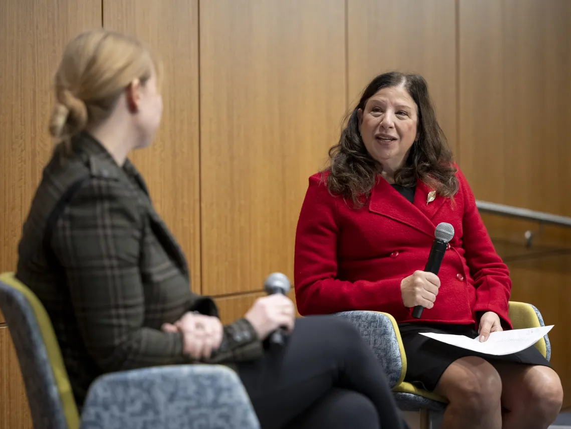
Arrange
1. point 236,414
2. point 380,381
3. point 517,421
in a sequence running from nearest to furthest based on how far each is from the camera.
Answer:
point 236,414 < point 380,381 < point 517,421

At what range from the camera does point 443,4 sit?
769 cm

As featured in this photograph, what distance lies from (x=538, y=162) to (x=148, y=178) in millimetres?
4079

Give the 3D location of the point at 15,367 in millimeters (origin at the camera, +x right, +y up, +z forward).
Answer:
(-889, -504, 4800)

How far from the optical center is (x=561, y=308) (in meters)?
9.27

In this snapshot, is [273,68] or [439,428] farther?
[273,68]

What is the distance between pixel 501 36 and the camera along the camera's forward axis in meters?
8.42

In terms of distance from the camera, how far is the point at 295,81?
251 inches

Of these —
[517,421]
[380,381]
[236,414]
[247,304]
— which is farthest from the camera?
[247,304]

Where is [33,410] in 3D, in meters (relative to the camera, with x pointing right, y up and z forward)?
(-0.48, -0.37, 2.76)

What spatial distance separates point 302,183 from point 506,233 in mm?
2447

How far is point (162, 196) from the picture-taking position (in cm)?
551

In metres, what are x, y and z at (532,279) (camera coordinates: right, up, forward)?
(1.51, -0.40, 8.88)

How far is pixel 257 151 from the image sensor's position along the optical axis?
6138 mm

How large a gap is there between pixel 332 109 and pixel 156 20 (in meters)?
1.48

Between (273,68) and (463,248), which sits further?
(273,68)

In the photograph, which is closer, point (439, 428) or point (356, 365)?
point (356, 365)

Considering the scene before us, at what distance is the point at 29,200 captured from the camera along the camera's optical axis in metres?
4.78

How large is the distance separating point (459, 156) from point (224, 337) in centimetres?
530

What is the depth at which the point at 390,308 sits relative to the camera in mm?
4388

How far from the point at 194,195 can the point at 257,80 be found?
67cm

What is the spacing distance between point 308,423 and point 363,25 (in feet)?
13.7

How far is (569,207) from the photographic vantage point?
938 centimetres
